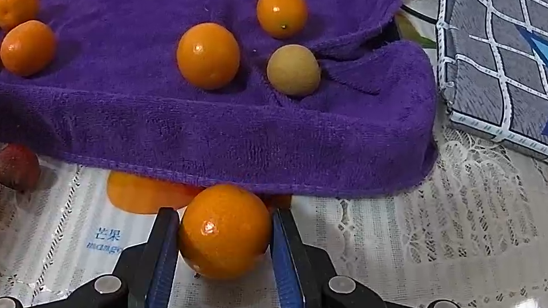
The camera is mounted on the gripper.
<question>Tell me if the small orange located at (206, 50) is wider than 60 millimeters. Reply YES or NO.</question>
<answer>NO</answer>
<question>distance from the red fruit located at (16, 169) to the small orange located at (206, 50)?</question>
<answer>Around 108 millimeters, point to point.</answer>
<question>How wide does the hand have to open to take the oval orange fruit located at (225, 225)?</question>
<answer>I'd say 28 millimeters.</answer>
